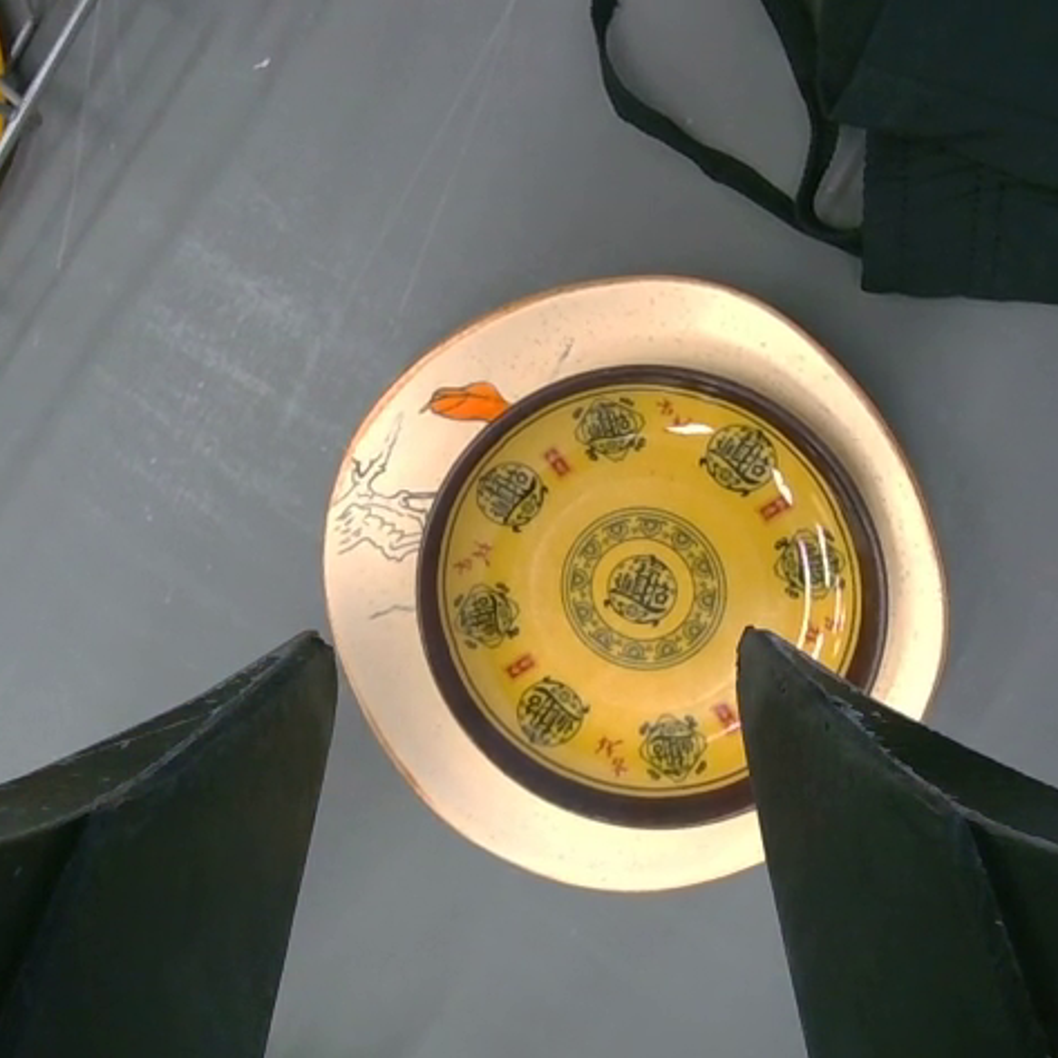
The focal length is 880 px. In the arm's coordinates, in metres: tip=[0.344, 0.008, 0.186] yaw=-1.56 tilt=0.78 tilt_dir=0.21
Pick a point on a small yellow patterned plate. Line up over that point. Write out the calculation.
Small yellow patterned plate: at (643, 589)
Where the gripper would land: (627, 547)
Offset right in the image: about 0.006 m
Offset up in the image: about -0.014 m
Image right, in the arm's axes = (cos(yaw), sin(yaw)) = (cos(-1.56), sin(-1.56)) = (0.011, -1.000)
Image up, in the arm's axes = (-sin(yaw), cos(yaw)) = (1.000, 0.011)
Move = offset right * image right + offset up * image up = 0.006 * (0.011, -1.000) + (-0.014) * (1.000, 0.011) = (-0.014, -0.006) m
Target = tip + move = (0.344, 0.008) + (-0.014, -0.006) = (0.330, 0.002) m
Length of the move = sqrt((-0.014)^2 + (-0.006)^2) = 0.015 m
Lined up to begin with (within 0.02 m)? 0.015 < 0.02, so yes
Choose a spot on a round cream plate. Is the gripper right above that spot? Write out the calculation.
Round cream plate: at (403, 549)
Where the gripper would land: (627, 547)
Offset right in the image: about -0.079 m
Offset up in the image: about -0.003 m
Image right, in the arm's axes = (cos(yaw), sin(yaw)) = (cos(-1.56), sin(-1.56)) = (0.011, -1.000)
Image up, in the arm's axes = (-sin(yaw), cos(yaw)) = (1.000, 0.011)
Move = offset right * image right + offset up * image up = -0.079 * (0.011, -1.000) + (-0.003) * (1.000, 0.011) = (-0.004, 0.079) m
Target = tip + move = (0.344, 0.008) + (-0.004, 0.079) = (0.340, 0.087) m
Length of the move = sqrt((-0.004)^2 + 0.079^2) = 0.079 m
Lined up (within 0.02 m)? 0.079 >= 0.02, so no
